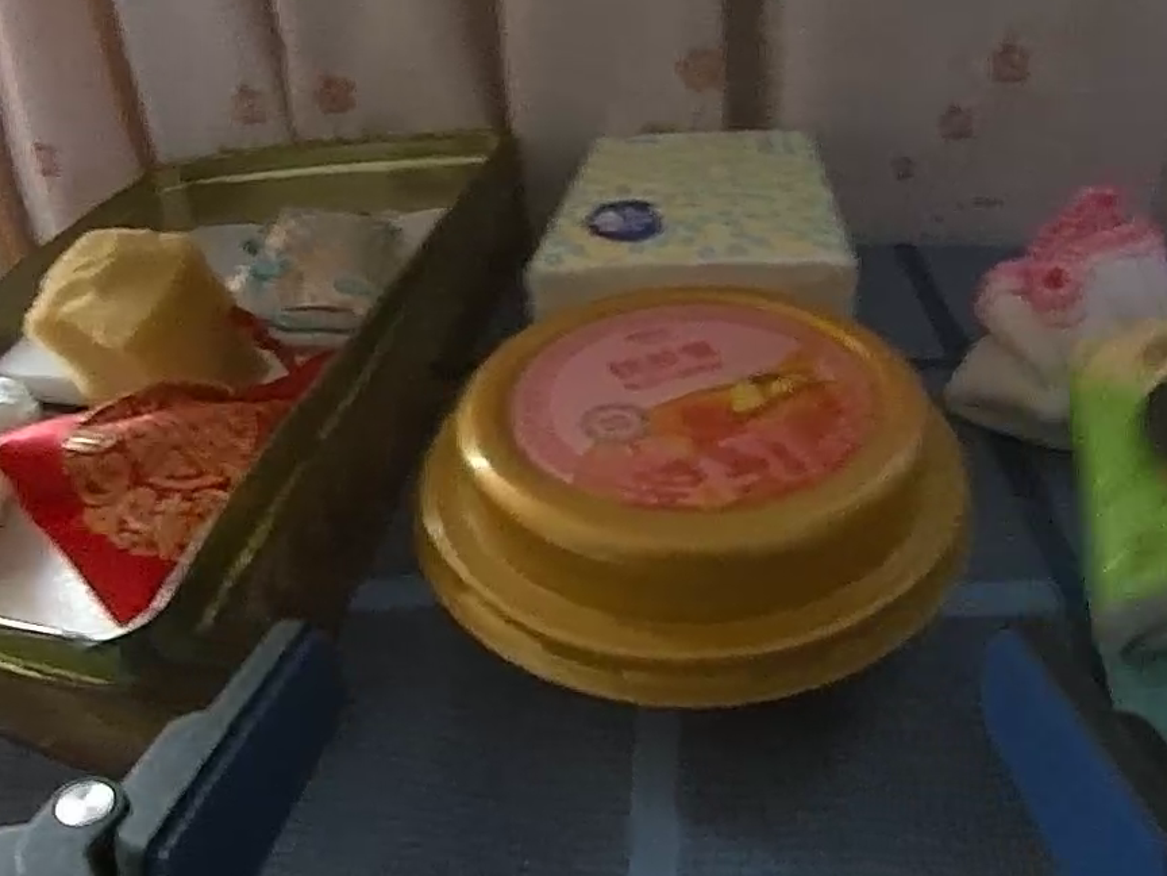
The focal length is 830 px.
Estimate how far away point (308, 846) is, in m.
0.14
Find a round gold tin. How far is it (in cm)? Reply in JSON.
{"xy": [689, 490], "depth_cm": 14.3}
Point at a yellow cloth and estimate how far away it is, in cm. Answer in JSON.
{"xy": [135, 314], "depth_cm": 19.0}
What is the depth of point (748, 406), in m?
0.17
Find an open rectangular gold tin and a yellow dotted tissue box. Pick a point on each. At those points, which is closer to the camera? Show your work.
Open rectangular gold tin: at (358, 408), depth ~ 19.7 cm
Yellow dotted tissue box: at (703, 233), depth ~ 23.3 cm
Compare the depths: 19.7 < 23.3
Closer: open rectangular gold tin
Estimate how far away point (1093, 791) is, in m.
0.07
